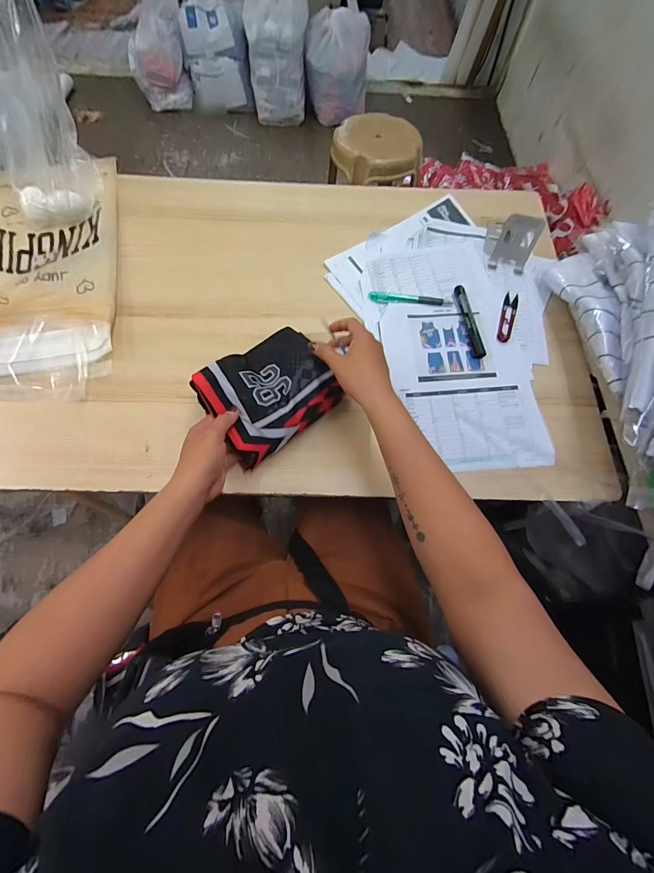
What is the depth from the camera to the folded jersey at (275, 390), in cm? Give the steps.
Opposite edges: (206, 413), (310, 342)
Physical size across the line of sight ~ 16.8 cm
Apparent size = sqrt((310 - 206)**2 + (413 - 342)**2) = 126 px
Focal length ~ 350 px
Distance from the camera = focal length * physical size / apparent size = 350 * 16.8 / 126 = 46.7 cm
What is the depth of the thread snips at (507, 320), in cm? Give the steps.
Opposite edges: (513, 293), (503, 343)
Physical size across the line of sight ~ 8.2 cm
Apparent size = sqrt((513 - 503)**2 + (343 - 293)**2) = 51 px
Distance from the camera = focal length * physical size / apparent size = 350 * 8.2 / 51 = 56.3 cm
